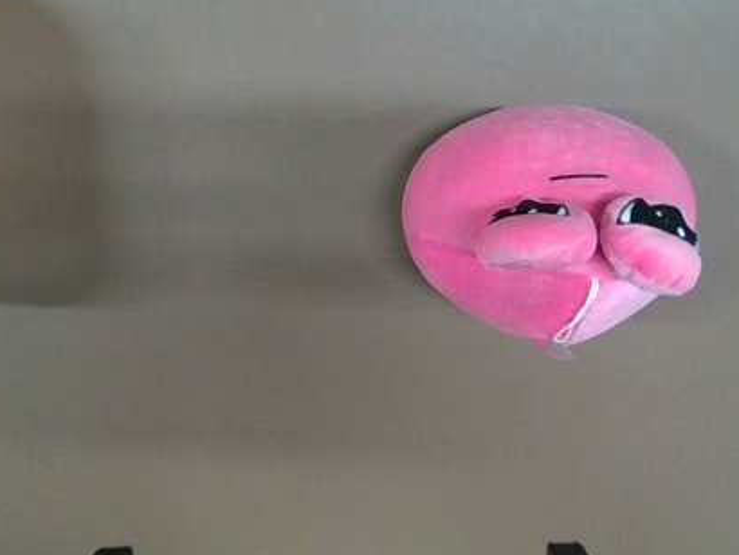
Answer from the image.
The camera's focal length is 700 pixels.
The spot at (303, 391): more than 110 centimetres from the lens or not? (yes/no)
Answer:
no
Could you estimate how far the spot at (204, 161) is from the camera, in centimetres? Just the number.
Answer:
54.8
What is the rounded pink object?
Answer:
A plush toy.
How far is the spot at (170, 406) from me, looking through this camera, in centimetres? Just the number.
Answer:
63.0
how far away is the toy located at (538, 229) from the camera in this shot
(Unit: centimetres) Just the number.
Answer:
34.3
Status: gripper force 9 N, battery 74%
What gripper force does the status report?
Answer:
9 N
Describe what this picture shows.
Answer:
A pink plush toy with droopy-looking eyes and a short dark line for a mouth lies on a plain grey-brown surface, with two small dark tips at the bottom edge.
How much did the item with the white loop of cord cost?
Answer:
The photo can't show that.
